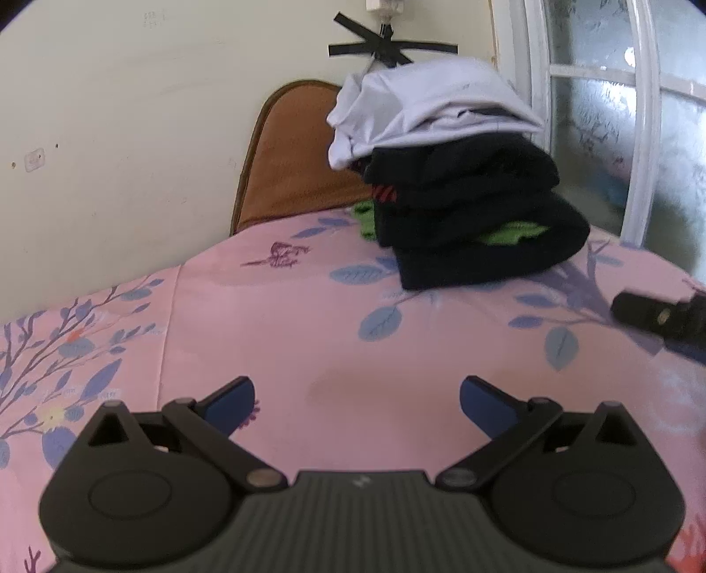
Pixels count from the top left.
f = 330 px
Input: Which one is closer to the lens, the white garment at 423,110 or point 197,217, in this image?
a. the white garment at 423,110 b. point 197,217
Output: a.
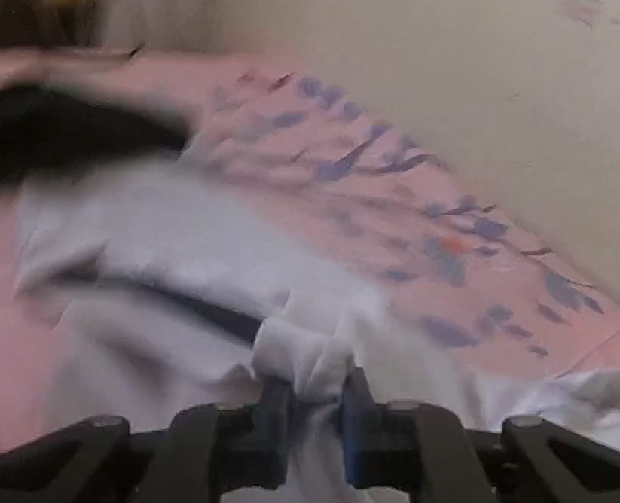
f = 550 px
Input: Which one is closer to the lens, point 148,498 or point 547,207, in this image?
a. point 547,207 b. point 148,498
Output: b.
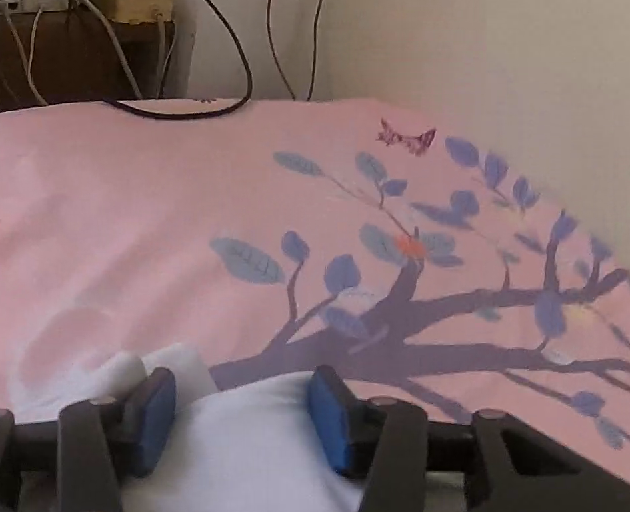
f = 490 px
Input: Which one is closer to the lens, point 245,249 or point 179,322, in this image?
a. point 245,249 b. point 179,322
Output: b.
